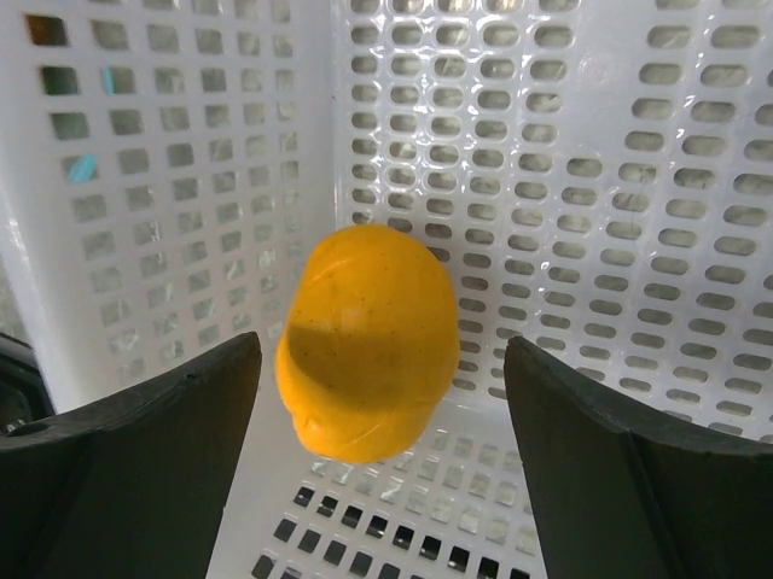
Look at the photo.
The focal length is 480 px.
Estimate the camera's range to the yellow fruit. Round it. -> 14 cm
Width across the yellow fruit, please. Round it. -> 6 cm
